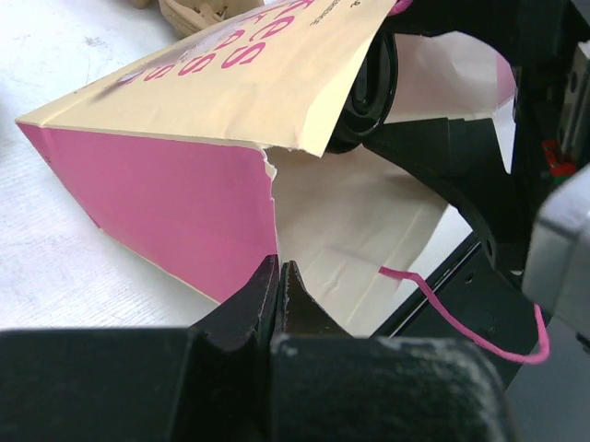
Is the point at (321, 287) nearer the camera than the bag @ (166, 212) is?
No.
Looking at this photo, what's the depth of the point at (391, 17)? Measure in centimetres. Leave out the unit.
15.7
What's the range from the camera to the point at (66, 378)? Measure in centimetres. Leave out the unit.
3.1
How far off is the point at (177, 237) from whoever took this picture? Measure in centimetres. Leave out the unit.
19.8
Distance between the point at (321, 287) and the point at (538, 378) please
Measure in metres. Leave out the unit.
0.390
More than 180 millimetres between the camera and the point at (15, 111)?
Yes.
